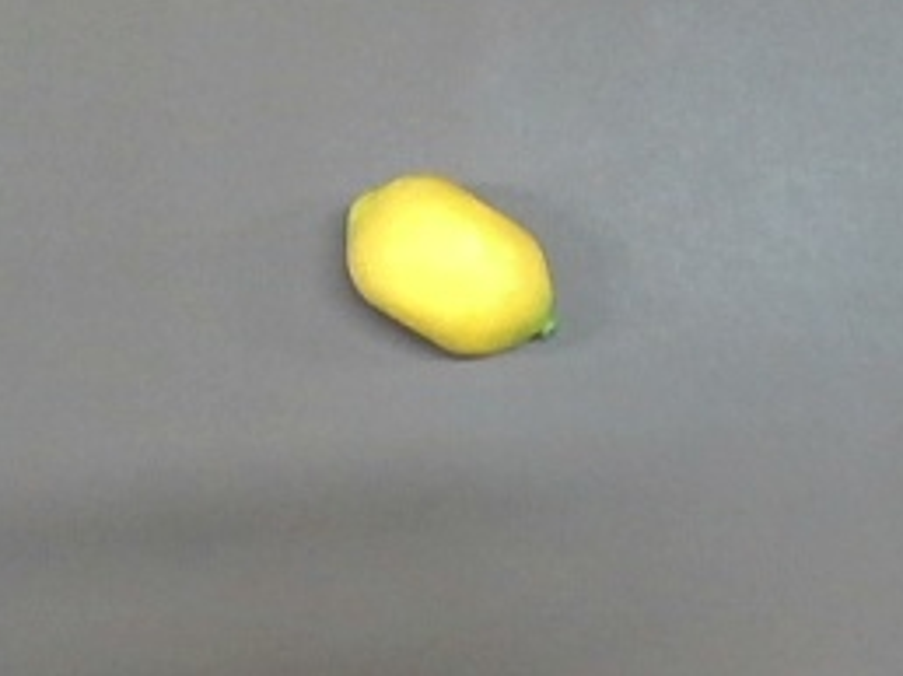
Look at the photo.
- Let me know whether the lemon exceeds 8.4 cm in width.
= no
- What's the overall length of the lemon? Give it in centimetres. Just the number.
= 9.3
